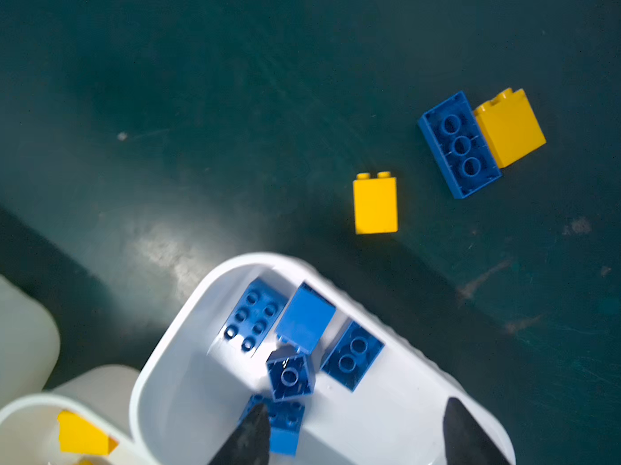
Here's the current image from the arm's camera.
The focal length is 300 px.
If a perception system reported the narrower yellow brick seen at (84, 438)'s side relative to the gripper in the camera view with left and right swapped by a bug, which side would it report, left or right?

Right.

If a person looks straight into the lens, is the narrower yellow brick seen at (84, 438) on their left side relative to the blue brick seen at (447, 125)?

No.

